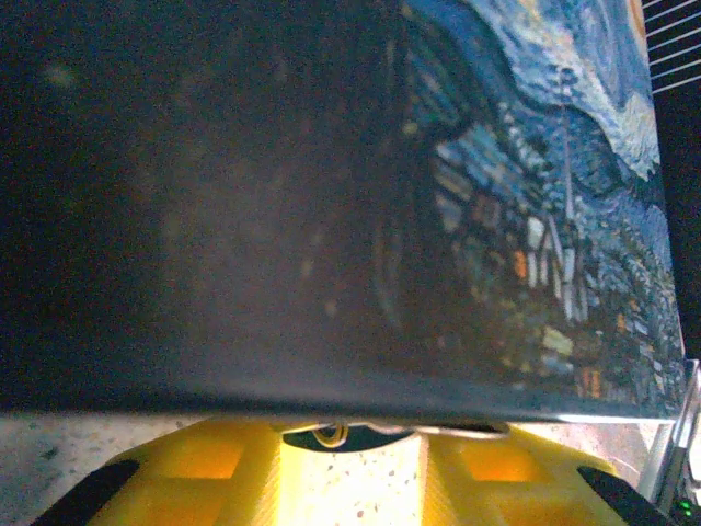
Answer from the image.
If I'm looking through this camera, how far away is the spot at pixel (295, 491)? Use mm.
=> Somewhere near 108 millimeters.
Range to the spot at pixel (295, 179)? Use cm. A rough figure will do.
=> Approximately 3 centimeters.
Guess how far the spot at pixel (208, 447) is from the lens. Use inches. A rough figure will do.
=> The spot at pixel (208, 447) sits about 3 inches away.
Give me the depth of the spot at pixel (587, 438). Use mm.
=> Maybe 256 millimeters.
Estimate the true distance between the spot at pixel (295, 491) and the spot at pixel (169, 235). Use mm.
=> My estimate is 101 millimeters.
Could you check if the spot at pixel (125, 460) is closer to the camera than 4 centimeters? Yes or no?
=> No
